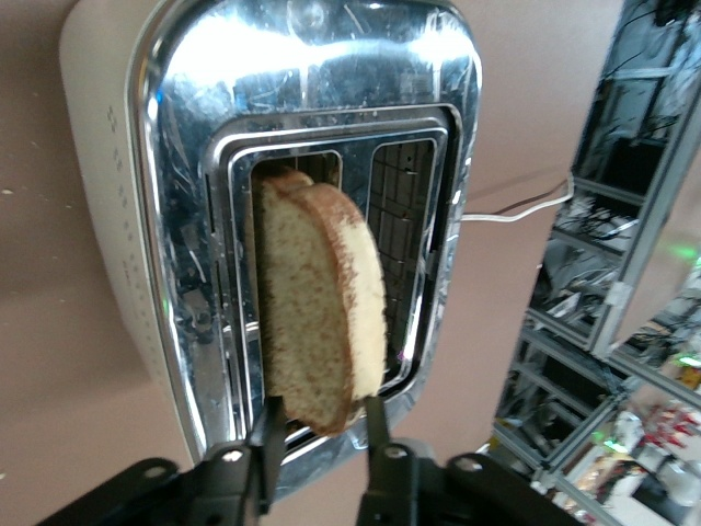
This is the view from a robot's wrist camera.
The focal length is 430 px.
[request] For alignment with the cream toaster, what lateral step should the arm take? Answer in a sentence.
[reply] The left-right offset of the cream toaster with respect to the end effector is 4 mm left.
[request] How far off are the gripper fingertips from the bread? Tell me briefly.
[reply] Measured from the fingertips, the bread is 40 mm away.
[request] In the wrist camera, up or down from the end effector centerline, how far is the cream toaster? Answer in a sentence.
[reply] In the end effector frame, the vertical misalignment between the approach axis and the cream toaster is 124 mm up.
